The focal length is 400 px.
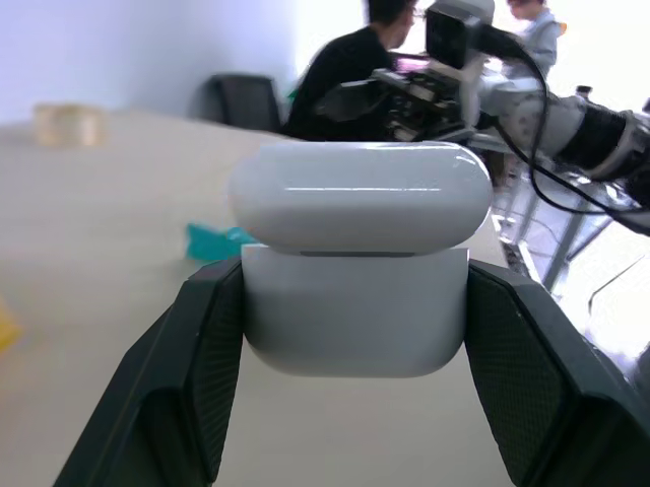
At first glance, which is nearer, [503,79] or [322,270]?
[322,270]

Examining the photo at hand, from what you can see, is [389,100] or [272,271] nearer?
[272,271]

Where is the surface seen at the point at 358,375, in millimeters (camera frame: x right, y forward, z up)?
(7, 89, -29)

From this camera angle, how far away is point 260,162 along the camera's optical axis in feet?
0.26

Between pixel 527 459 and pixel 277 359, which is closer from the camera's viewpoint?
pixel 527 459

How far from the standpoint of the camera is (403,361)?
0.285 ft

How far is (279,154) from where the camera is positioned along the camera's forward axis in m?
0.08

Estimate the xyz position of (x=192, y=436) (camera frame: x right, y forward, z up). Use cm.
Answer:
(-2.1, 6.3, -3.0)

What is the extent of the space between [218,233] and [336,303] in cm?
26.7

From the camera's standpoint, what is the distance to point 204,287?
0.08 meters

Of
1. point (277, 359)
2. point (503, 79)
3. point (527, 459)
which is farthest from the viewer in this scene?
point (503, 79)

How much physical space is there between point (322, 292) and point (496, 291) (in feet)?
0.11

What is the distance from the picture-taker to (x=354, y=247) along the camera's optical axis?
3.15 inches

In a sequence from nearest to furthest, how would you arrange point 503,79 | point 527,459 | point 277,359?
point 527,459 < point 277,359 < point 503,79

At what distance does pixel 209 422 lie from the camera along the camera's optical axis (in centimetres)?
6.7

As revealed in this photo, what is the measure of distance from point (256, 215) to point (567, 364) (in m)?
0.06

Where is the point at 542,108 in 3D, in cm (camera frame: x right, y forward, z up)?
(19.0, 34.4, 11.9)

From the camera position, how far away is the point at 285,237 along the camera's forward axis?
3.12 inches

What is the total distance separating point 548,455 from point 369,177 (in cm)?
5.5

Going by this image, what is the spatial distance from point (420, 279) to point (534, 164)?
14.01 inches

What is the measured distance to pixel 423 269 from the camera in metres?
0.08

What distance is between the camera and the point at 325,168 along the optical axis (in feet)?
0.26
